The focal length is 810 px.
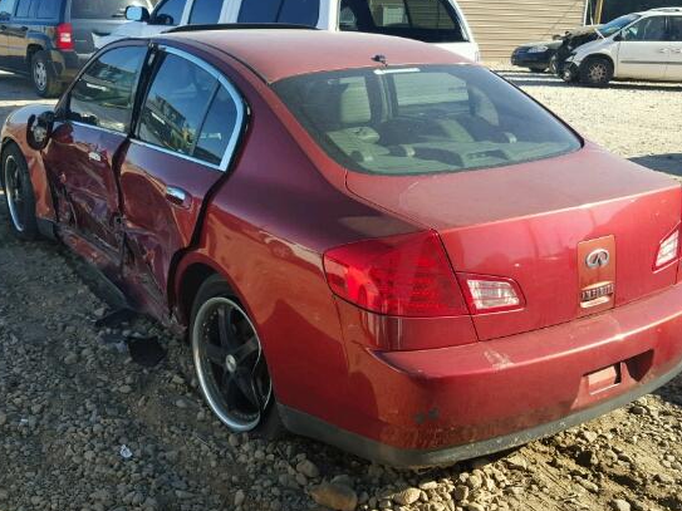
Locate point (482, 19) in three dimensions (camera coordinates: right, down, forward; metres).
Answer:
(4.48, -7.46, 25.40)

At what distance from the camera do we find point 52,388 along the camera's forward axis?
12.4 feet

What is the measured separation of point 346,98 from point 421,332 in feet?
4.04

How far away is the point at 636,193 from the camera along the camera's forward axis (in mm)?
2906

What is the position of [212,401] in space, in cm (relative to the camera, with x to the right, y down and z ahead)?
(-55, 63, 350)

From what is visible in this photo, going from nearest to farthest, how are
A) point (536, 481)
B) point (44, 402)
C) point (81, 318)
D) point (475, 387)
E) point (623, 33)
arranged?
point (475, 387), point (536, 481), point (44, 402), point (81, 318), point (623, 33)

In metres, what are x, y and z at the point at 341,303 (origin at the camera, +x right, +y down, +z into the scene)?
(0.00, 0.15, 2.58)

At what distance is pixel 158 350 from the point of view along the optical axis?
13.6 feet

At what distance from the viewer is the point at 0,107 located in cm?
1262

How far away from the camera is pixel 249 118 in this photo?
3.21m

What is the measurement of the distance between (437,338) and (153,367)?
192 cm

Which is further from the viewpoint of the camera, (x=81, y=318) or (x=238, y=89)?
(x=81, y=318)

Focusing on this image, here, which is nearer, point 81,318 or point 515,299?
point 515,299

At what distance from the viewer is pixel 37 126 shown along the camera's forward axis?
512 centimetres

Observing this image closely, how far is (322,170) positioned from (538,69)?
19804 mm

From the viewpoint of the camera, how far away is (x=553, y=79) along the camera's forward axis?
20189mm

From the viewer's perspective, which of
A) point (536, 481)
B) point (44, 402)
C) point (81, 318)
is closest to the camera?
point (536, 481)

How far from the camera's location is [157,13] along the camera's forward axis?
10039mm

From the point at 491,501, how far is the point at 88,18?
12046 millimetres

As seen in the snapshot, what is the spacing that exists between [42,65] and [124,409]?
11307mm

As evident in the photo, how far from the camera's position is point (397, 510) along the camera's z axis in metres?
2.93

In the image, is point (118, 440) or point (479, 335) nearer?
point (479, 335)

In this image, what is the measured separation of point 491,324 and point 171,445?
1.52 meters
